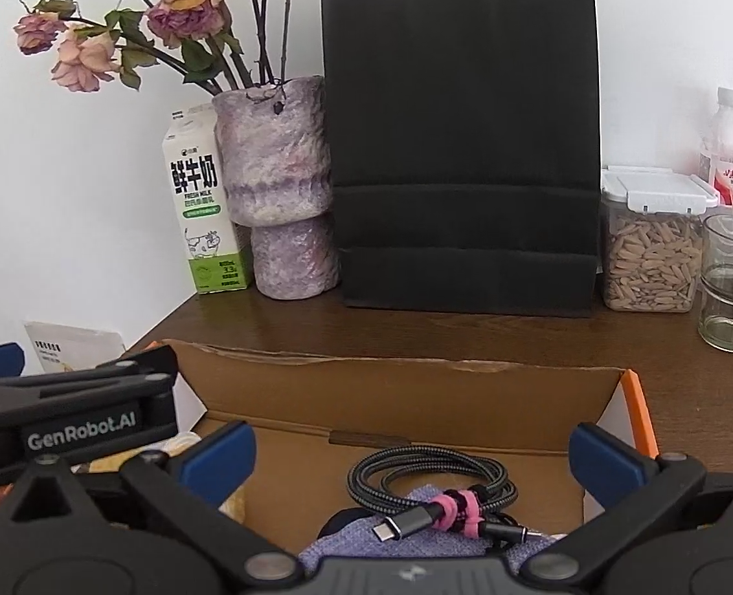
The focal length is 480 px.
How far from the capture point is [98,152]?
2.296 feet

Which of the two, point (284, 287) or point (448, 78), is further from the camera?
point (284, 287)

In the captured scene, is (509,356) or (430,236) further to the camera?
(430,236)

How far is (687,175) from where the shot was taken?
43.8cm

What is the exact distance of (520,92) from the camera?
0.371m

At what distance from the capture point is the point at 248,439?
4.74 inches

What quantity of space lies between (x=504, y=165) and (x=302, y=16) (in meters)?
0.305

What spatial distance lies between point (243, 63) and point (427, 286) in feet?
0.967

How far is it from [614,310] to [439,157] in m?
0.230

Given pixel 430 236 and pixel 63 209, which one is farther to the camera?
pixel 63 209

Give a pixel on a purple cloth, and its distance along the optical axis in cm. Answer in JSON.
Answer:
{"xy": [413, 540], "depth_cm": 20.5}

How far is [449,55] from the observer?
38.5 centimetres

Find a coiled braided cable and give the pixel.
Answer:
[432, 480]

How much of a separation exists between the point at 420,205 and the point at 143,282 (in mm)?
568

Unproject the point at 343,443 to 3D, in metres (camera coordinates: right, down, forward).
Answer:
(-0.017, 0.102, 0.326)

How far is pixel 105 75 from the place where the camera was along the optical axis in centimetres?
41.7

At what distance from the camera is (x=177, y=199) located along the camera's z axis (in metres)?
0.555

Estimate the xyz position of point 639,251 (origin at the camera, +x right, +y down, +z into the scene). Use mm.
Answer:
(253, -44, 396)

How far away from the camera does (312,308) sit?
1.748 feet
